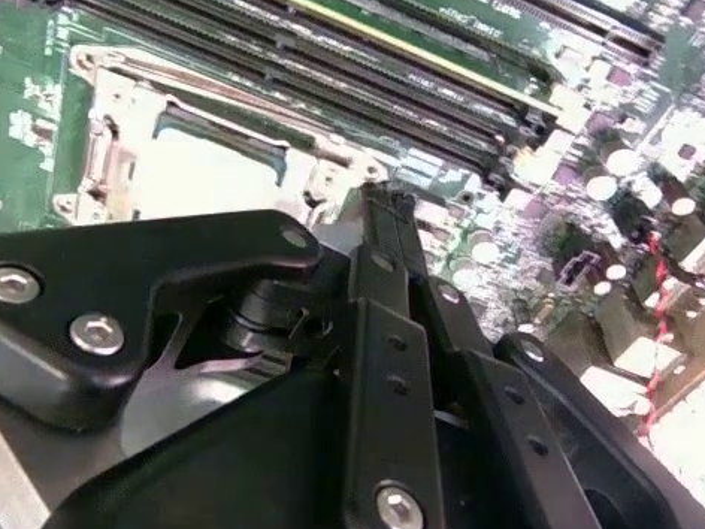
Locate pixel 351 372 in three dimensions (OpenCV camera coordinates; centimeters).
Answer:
(0.0, 1.5, 8.2)

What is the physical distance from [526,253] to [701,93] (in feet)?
0.229

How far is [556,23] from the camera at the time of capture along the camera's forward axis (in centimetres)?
15.7

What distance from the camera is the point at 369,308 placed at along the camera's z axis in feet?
0.318

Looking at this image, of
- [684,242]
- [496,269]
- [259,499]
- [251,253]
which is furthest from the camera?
[496,269]

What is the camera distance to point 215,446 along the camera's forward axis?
0.069 metres

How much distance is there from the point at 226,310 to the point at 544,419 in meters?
0.057

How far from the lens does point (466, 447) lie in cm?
8.8

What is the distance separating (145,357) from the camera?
7.4 cm

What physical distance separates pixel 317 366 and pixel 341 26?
4.19 inches

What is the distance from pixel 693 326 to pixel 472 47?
114mm

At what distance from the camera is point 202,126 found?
7.05 inches

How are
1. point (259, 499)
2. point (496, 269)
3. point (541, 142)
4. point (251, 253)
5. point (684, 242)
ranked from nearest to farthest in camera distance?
point (259, 499) < point (251, 253) < point (541, 142) < point (684, 242) < point (496, 269)

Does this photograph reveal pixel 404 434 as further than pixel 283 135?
No

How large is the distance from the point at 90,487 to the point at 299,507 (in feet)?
0.074

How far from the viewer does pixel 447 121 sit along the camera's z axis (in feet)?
0.575

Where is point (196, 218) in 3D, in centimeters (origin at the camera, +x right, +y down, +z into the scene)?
(-2.8, -0.8, 10.5)

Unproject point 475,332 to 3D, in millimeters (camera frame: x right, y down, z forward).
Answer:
(24, 13, 118)

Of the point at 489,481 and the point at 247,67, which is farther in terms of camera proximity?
the point at 247,67

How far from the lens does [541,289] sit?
0.703ft

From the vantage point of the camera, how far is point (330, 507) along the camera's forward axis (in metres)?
0.064

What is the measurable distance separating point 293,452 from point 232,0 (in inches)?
5.12

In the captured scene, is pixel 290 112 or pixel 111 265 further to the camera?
pixel 290 112
